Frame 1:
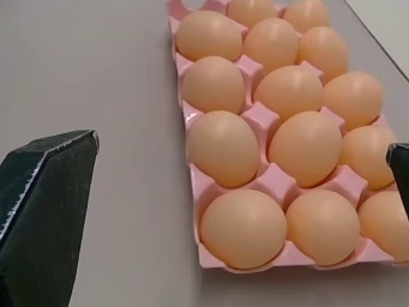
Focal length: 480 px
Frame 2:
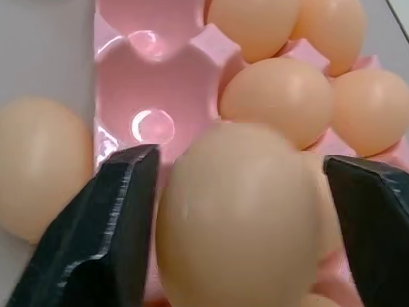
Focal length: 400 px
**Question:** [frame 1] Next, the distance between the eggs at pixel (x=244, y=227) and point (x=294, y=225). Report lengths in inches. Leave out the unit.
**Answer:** 1.2

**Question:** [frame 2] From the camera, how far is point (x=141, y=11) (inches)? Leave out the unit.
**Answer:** 7.1

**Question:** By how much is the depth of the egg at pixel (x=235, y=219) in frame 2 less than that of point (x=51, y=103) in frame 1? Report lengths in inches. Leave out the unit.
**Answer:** 8.5

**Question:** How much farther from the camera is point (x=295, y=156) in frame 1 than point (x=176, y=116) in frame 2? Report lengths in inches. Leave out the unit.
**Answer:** 4.2

